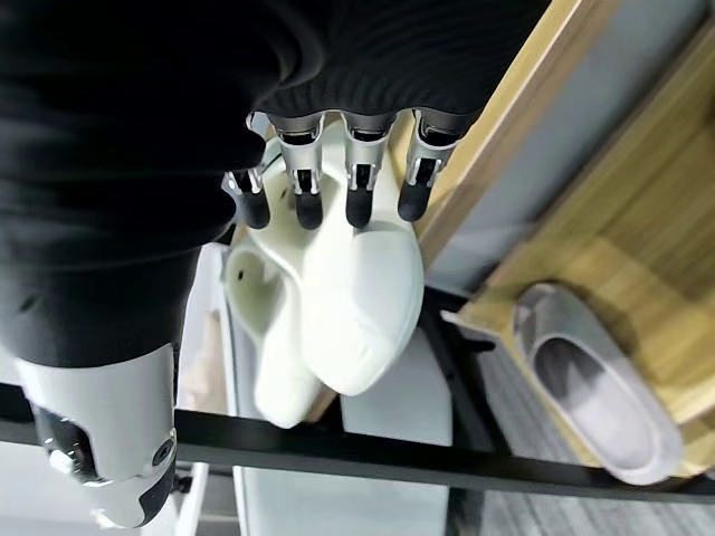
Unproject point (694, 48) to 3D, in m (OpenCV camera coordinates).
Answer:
(0.310, -0.208, 0.299)

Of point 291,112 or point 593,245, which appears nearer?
point 291,112

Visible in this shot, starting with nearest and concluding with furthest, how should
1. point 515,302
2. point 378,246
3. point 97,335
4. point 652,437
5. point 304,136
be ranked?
point 97,335 → point 304,136 → point 378,246 → point 652,437 → point 515,302

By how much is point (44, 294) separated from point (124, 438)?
1.40 inches

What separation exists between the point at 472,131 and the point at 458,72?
13.7cm

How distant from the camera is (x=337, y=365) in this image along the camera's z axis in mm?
196

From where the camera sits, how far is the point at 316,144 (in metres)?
0.133

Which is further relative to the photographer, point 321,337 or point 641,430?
point 641,430

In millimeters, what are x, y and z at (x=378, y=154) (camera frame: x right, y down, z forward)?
(15, -51, 137)

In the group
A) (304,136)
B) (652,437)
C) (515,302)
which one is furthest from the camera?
(515,302)

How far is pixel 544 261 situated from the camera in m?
0.433

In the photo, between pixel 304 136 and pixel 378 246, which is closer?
pixel 304 136

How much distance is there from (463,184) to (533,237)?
0.268 metres

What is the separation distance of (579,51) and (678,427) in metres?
0.355

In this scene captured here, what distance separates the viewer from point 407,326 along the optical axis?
0.176 meters

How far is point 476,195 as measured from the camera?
212 millimetres

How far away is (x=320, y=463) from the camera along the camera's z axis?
0.904ft

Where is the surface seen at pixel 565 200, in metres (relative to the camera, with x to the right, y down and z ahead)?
(0.249, -0.094, 0.392)

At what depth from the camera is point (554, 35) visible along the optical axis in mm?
161

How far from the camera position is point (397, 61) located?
0.229 ft

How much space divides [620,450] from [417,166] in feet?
1.261

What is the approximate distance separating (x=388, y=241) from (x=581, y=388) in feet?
1.139

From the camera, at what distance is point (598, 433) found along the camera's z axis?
0.367 metres
